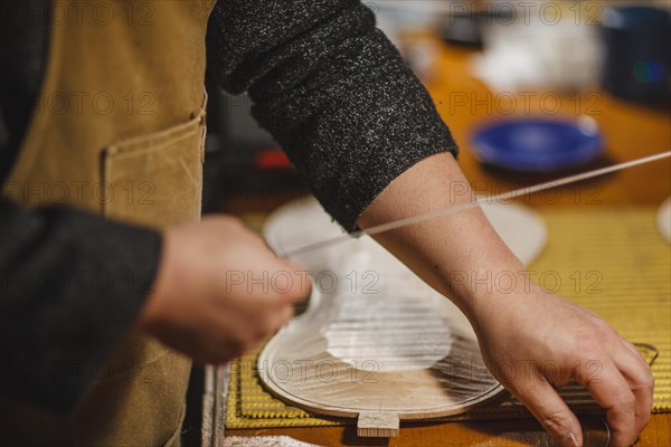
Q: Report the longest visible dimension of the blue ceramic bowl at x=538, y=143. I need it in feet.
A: around 0.5 feet
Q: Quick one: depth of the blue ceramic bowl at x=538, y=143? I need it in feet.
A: around 4.2 feet
